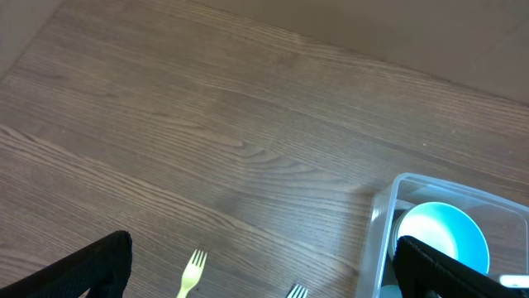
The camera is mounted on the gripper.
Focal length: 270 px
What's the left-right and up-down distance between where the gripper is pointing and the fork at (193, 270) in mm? 107 mm to the left and 264 mm down
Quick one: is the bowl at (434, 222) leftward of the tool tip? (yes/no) No
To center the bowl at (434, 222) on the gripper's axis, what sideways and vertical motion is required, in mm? 247 mm to the right and 195 mm down
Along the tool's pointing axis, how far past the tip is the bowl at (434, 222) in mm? Approx. 234 mm
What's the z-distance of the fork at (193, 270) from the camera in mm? Approx. 398 mm
